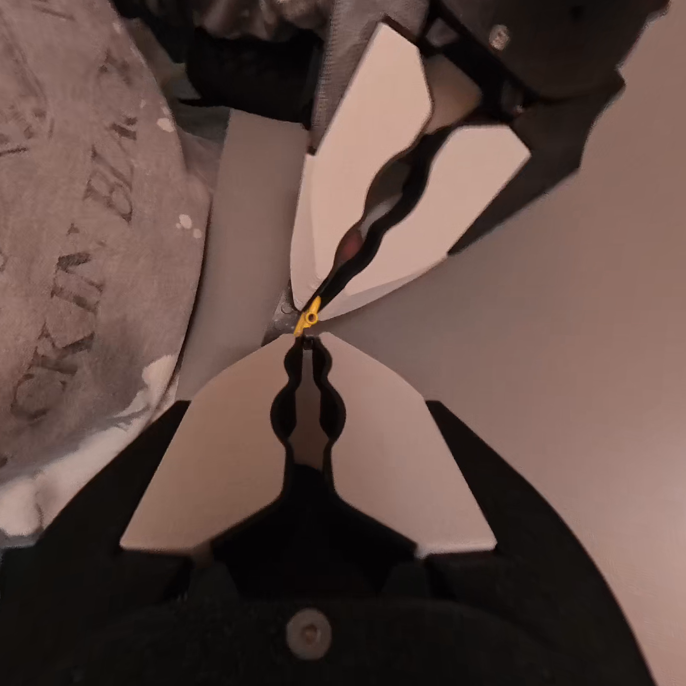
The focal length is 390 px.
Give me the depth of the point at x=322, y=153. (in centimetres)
13.1cm.
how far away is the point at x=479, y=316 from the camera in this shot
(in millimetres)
213mm.
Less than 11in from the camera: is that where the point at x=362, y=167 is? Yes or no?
Yes.
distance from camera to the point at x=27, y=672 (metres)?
0.043m.
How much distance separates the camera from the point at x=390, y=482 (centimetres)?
7.4cm.
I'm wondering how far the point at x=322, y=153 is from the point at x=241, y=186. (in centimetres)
18.2cm.
